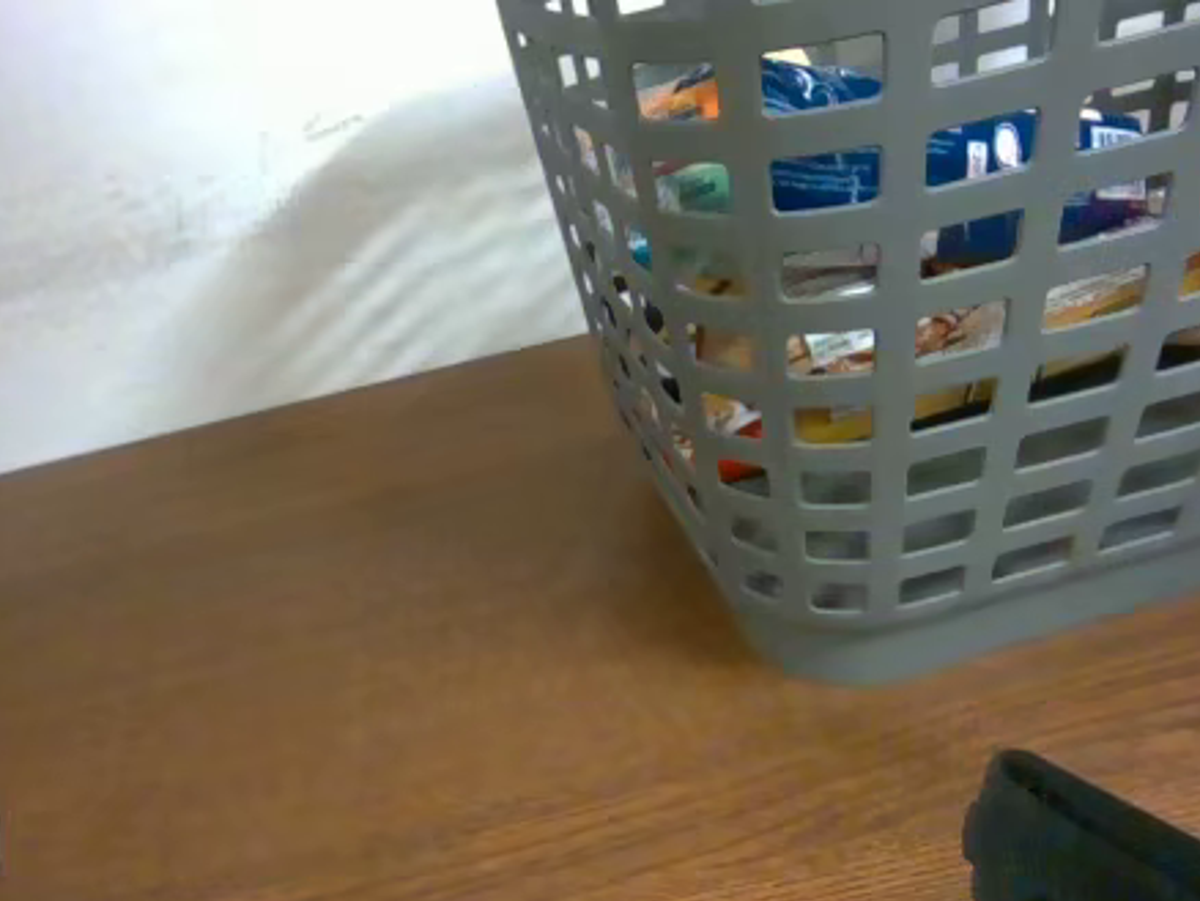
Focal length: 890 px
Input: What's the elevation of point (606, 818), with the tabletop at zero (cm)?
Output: 0.0
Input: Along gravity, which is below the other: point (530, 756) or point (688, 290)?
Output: point (530, 756)
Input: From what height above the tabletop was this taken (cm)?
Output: 24.9
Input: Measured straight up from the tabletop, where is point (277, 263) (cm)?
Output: 9.5
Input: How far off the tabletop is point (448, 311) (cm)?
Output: 3.7
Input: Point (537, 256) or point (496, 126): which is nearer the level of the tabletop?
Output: point (537, 256)
